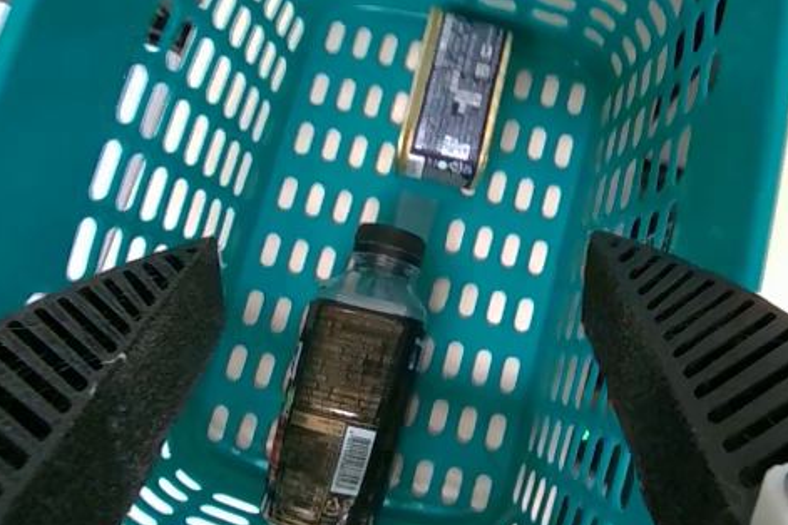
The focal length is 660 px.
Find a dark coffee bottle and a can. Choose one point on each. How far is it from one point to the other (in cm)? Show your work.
Dark coffee bottle: at (342, 400), depth ≈ 33.1 cm
Can: at (457, 97), depth ≈ 37.7 cm
Gap across the image ≈ 17.5 cm
Depth gap = 37.7 - 33.1 = 4.6 cm
Distance = √(gap across the image² + depth gap²) = √(17.5² + 4.6²) = 18.1 cm
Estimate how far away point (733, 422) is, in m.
0.084
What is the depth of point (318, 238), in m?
0.417
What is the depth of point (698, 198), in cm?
25.1
